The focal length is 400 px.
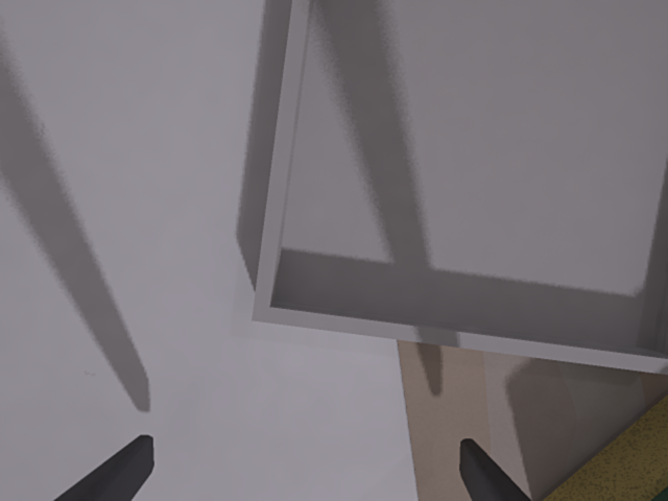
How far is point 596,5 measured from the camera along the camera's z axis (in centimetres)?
11.3

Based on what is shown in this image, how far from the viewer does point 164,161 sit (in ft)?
0.383

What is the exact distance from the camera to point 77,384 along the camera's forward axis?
0.394 feet

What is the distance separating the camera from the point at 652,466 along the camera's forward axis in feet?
0.356

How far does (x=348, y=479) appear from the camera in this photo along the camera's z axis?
12.4cm

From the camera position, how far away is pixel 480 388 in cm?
12.2

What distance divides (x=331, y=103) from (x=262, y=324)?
6.8 centimetres

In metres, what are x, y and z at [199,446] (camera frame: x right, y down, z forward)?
(-0.041, 0.060, 0.122)

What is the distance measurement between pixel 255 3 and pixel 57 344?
0.116m

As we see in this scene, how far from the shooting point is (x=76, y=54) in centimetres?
11.4

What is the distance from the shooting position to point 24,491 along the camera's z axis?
0.400 ft

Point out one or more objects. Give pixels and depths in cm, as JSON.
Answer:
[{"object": "tray", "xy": [474, 177], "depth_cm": 11.5}]

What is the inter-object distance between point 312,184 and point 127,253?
0.059m

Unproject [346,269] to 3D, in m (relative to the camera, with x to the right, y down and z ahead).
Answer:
(0.004, 0.006, 0.116)

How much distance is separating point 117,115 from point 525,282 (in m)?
0.129
